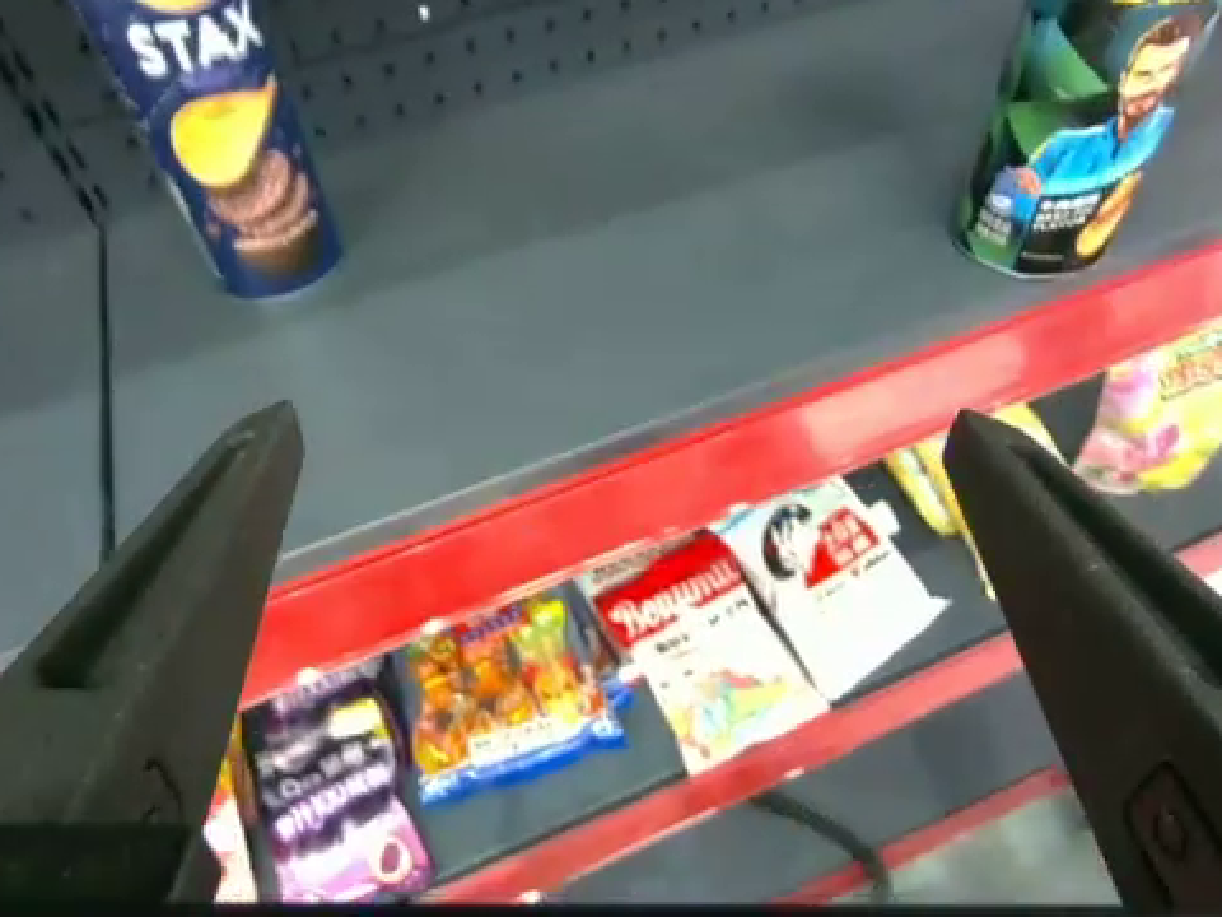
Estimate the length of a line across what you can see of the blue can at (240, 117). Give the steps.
Actual size ~ 6.1 cm
Opposite edges: (158, 160), (285, 95)
Size in the image = sqrt((285 - 158)**2 + (160 - 95)**2) = 143 px
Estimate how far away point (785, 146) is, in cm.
43.4
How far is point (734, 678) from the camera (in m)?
0.655
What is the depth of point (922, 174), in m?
0.403
